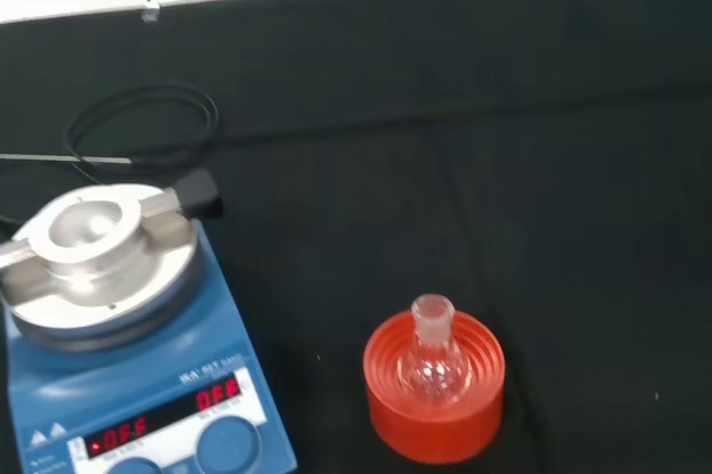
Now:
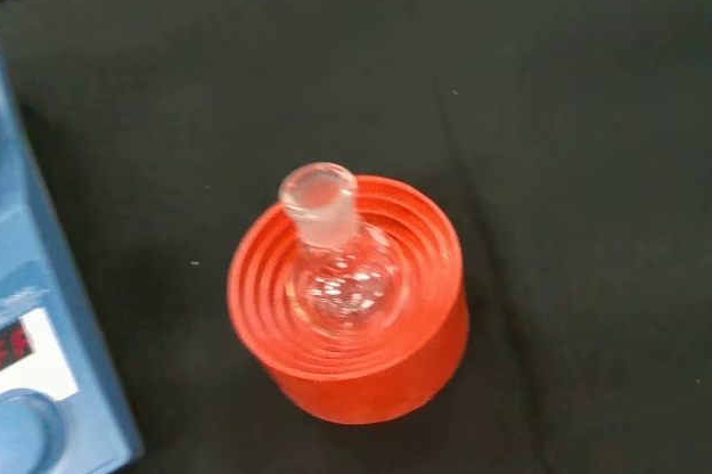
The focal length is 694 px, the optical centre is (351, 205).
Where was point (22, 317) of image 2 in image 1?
[235, 372]
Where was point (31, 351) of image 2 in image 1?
[240, 393]
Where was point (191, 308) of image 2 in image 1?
[318, 386]
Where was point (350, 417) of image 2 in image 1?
[429, 457]
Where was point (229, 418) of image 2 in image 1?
[347, 456]
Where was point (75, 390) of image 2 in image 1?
[266, 420]
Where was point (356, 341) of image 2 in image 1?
[438, 406]
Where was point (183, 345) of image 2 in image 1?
[314, 409]
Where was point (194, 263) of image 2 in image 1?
[317, 357]
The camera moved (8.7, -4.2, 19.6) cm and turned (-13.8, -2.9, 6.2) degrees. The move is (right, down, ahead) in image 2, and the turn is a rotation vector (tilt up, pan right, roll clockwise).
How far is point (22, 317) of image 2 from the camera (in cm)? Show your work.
Match in image 1: (235, 372)
Lens distortion: small
Corrected for the turn = (235, 372) rotated by (13.8, 2.9, -6.2) degrees = (283, 211)
Shift in x = 283 − 22 = 261 px
Pixels from centre = 283 − 351 = -68 px
Depth = (focal length × move right − pixels from centre × move ahead) ÷ shift = (694 × 8.7 − (-68) × 19.6) ÷ 261 = (6037.8 − (-1332.8)) ÷ 261 = 7370.6 ÷ 261 = 28.2 cm
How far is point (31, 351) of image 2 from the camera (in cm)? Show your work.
Match in image 1: (240, 393)
Lens distortion: small
Corrected for the turn = (240, 393) rotated by (13.8, 2.9, -6.2) degrees = (290, 230)
Shift in x = 290 − 31 = 259 px
Pixels from centre = 290 − 351 = -61 px
Depth = (focal length × move right − pixels from centre × move ahead) ÷ shift = (694 × 8.7 − (-61) × 19.6) ÷ 259 = (6037.8 − (-1195.6)) ÷ 259 = 7233.4 ÷ 259 = 27.9 cm
